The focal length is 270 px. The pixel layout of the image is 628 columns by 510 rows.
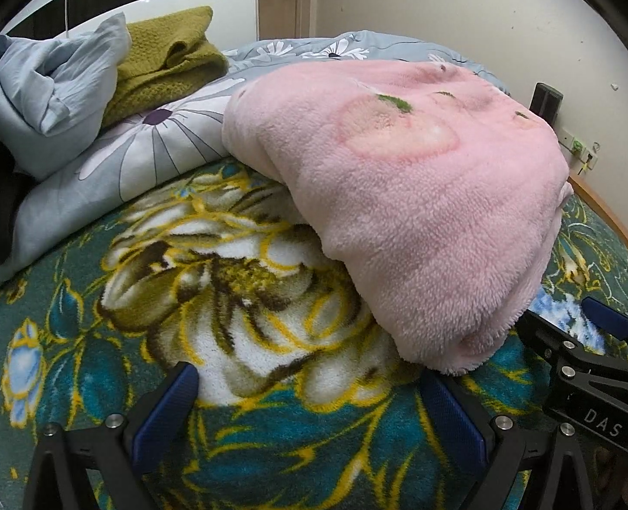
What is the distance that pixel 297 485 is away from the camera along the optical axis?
0.073 metres

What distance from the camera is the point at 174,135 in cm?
16.7

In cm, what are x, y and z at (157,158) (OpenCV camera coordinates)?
(-11.5, -7.5, 16.4)

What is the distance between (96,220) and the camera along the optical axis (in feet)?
0.528

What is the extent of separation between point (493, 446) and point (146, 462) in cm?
10.5

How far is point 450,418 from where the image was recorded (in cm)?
7.4

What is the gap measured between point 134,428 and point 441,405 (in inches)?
4.26

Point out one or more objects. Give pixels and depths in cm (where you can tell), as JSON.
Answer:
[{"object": "flowered duvet", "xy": [151, 151], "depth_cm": 16.0}, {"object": "grey garment", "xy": [47, 91]}, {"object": "floral blanket", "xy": [86, 354]}, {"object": "olive knit", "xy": [164, 65]}, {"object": "pink fleece", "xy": [410, 207]}]

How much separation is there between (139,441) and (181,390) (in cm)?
3.3

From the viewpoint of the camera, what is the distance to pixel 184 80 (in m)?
0.205

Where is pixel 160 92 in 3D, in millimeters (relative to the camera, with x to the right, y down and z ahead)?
(-147, -164, 192)

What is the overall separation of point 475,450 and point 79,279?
0.226 m

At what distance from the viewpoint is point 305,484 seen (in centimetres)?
7.3

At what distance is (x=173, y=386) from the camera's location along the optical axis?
0.080 metres

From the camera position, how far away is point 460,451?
0.061 metres
